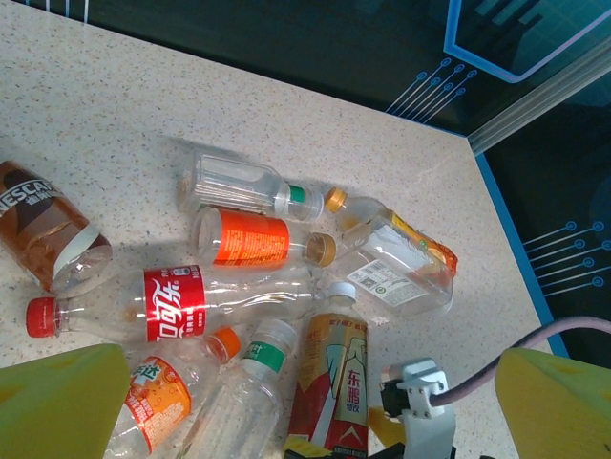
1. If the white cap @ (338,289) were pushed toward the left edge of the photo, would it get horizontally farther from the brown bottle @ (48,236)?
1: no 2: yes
1: no
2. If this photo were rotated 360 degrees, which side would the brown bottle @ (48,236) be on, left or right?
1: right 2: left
2: left
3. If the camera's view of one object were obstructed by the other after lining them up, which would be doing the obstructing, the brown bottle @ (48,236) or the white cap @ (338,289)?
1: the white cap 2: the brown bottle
2: the brown bottle
